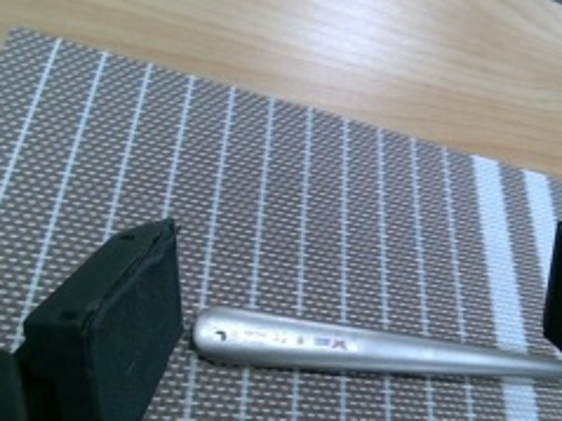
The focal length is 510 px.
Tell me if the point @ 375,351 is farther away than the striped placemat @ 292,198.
no
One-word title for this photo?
Utensil
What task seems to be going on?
Picking up a metal utensil
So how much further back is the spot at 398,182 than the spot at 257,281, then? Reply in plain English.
Subtracting the depth of the spot at 257,281 from that of the spot at 398,182 gives 3.1 centimetres.
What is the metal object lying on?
A striped woven mat
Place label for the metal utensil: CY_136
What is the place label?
The place label is CY_136.
